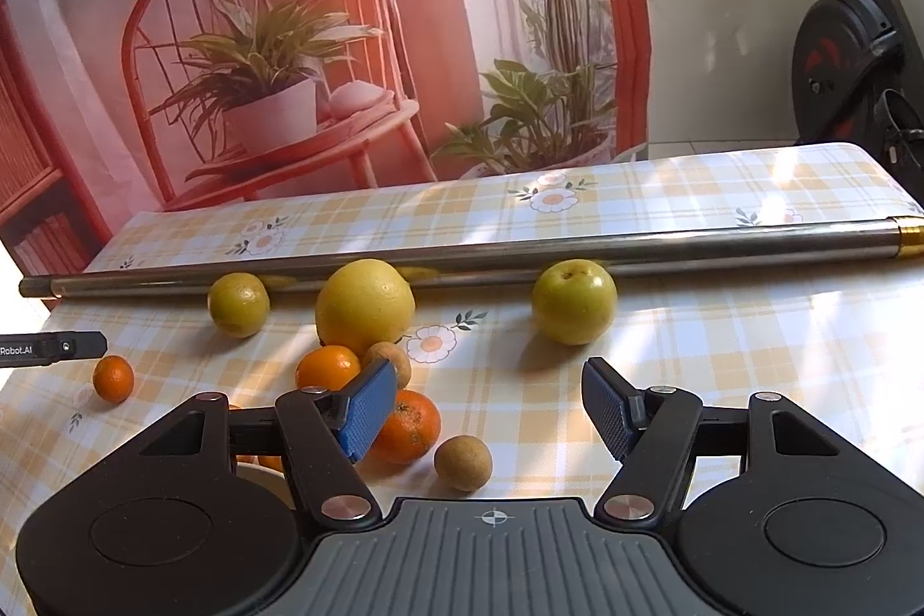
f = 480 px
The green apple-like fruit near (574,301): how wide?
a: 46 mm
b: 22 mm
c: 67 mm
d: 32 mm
a
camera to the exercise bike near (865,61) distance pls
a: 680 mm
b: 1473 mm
a
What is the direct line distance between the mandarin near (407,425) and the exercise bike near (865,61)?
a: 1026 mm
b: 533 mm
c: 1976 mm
a
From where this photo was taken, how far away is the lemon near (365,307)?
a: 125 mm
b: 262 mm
b
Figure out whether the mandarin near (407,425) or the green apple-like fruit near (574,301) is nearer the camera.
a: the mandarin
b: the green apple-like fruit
a
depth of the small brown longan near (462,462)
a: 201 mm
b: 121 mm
a
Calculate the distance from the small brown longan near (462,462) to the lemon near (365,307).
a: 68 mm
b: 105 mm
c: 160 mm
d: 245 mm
b
